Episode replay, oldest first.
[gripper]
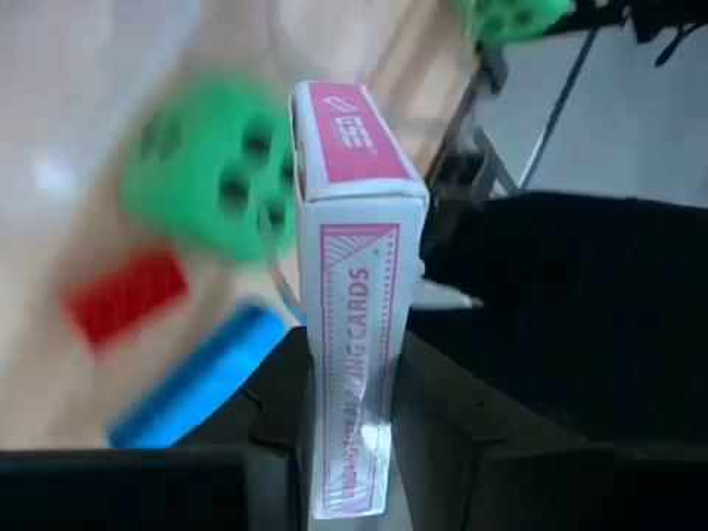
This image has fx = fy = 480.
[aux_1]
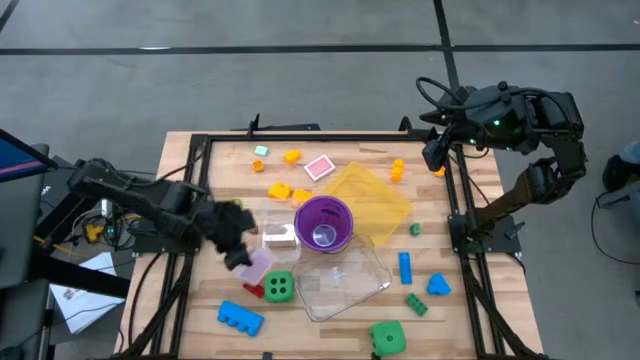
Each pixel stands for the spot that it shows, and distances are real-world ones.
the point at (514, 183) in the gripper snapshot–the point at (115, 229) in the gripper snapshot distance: 2.239 m
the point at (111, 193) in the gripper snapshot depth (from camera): 0.257 m
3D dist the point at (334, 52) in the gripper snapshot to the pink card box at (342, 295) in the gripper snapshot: 0.311 m
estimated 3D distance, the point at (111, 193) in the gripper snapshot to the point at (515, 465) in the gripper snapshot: 0.264 m
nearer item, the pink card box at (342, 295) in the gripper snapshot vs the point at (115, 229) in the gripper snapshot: the pink card box at (342, 295) in the gripper snapshot
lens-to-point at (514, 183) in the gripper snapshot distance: 2.293 m
